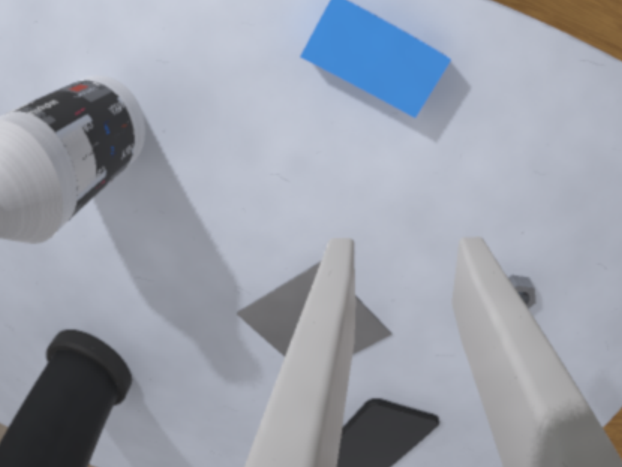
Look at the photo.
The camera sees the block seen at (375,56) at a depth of 0.218 m.
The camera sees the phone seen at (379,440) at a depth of 0.404 m.
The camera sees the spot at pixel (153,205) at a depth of 0.302 m.
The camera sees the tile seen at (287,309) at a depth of 0.331 m.
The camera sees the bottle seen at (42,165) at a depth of 0.180 m.
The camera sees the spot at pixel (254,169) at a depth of 0.280 m.
